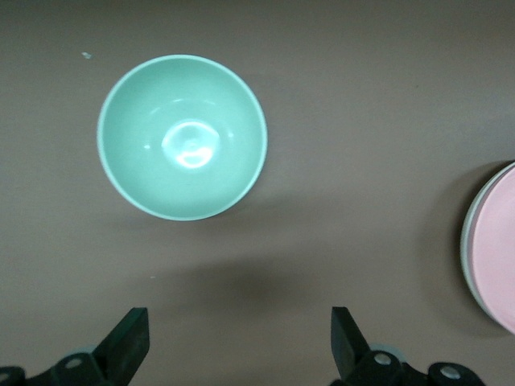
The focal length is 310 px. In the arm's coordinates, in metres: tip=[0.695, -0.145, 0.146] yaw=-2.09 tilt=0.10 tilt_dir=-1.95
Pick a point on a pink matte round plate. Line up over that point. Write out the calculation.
Pink matte round plate: pixel (488, 235)
Spot straight below the gripper: (235, 246)
Offset right in the image ≈ 0.277 m
Offset up in the image ≈ 0.002 m
Image right, in the arm's axes = (cos(yaw), sin(yaw)) = (cos(-2.09), sin(-2.09)) = (-0.496, -0.868)
Image up, in the arm's axes = (-sin(yaw), cos(yaw)) = (0.868, -0.496)
Move = offset right × image right + offset up × image up = 0.277 × (-0.496, -0.868) + 0.002 × (0.868, -0.496) = (-0.136, -0.241) m
New position = tip + move = (0.695, -0.145) + (-0.136, -0.241) = (0.559, -0.386) m
Distance to move = √((-0.136)² + (-0.241)²) = 0.277 m
Lined up already (within 0.02 m)? 0.277 ≥ 0.02, so no
